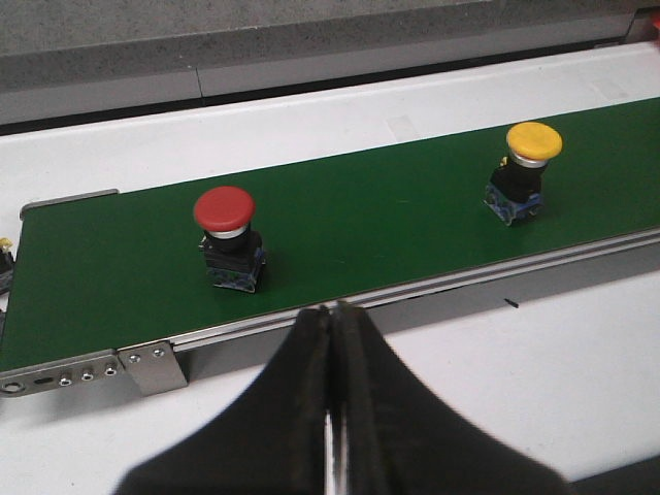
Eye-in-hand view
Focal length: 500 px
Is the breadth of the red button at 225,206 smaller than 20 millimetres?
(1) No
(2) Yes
(1)

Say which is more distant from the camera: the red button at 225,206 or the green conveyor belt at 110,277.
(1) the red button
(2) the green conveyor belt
(2)

